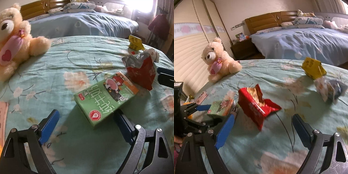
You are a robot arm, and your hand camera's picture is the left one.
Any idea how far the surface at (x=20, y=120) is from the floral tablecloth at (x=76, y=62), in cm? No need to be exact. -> About 17 centimetres.
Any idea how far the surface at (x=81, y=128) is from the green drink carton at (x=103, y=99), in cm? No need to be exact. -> About 5 centimetres.
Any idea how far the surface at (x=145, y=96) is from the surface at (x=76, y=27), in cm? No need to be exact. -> About 40 centimetres.
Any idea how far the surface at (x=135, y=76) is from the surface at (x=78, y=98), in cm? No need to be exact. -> About 12 centimetres.
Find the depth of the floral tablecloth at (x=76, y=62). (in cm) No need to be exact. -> The floral tablecloth at (x=76, y=62) sits about 18 centimetres away.
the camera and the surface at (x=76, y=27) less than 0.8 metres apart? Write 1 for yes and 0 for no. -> 1
